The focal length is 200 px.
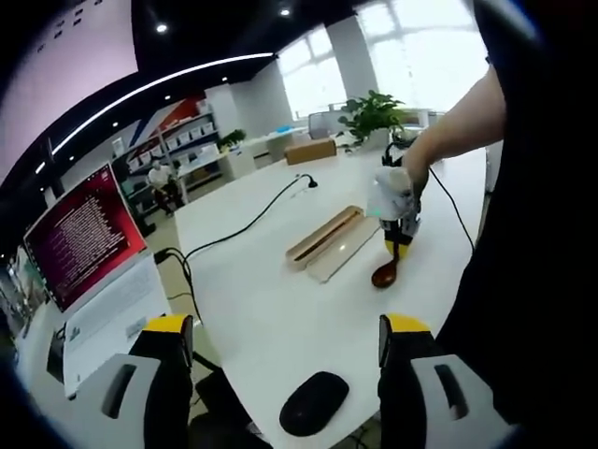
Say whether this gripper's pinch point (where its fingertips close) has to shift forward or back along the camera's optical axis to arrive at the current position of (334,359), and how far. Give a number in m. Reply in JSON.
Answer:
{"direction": "forward", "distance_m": 0.106}

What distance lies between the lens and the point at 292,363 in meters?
0.240

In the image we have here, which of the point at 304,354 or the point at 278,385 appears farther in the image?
the point at 304,354

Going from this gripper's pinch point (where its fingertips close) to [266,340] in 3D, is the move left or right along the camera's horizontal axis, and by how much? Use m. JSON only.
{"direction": "left", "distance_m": 0.043}

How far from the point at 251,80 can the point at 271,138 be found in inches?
133.06

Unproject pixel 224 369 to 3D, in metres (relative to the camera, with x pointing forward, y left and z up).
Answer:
(0.242, 0.112, -0.230)

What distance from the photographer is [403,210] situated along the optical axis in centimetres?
24.0

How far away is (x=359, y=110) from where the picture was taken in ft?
3.269

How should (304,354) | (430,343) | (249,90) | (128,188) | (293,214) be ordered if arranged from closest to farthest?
(430,343), (304,354), (293,214), (128,188), (249,90)

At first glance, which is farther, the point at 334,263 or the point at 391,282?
the point at 334,263

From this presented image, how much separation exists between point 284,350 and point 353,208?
0.389 m

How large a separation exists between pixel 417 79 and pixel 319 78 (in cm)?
192.9

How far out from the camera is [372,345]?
0.232 meters

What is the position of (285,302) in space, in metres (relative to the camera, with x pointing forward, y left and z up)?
(0.343, 0.017, -0.139)

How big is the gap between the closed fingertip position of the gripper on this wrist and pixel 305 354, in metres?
0.186

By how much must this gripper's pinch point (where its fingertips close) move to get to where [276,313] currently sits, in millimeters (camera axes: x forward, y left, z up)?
(200, 30, -103)

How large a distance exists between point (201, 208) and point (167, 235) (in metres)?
2.449

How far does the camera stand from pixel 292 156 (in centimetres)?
109.4

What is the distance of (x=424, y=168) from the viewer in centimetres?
24.7

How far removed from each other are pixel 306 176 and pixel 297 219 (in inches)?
14.47

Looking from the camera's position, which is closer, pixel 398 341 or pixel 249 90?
pixel 398 341

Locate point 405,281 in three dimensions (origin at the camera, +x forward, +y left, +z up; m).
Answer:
(0.308, -0.199, -0.098)

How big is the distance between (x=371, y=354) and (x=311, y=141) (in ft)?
3.847

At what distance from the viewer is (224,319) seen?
1.092 ft

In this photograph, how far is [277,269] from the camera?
1.382 ft

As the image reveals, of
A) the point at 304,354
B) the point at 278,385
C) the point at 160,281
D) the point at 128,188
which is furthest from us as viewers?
the point at 128,188

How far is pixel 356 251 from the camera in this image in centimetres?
40.8
